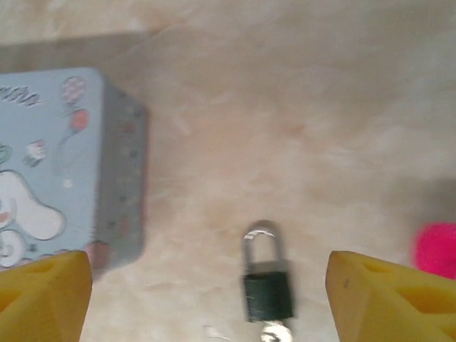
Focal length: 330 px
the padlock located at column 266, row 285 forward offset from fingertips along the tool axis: 8.4 cm
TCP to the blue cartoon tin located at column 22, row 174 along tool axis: 10.1 cm
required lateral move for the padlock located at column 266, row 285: right
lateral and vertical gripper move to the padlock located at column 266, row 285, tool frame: right by 3.8 cm, down by 10.4 cm
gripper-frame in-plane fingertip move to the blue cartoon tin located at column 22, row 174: left by 11.1 cm, down by 3.0 cm
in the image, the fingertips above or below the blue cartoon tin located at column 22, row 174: below
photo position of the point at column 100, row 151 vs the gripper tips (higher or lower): higher
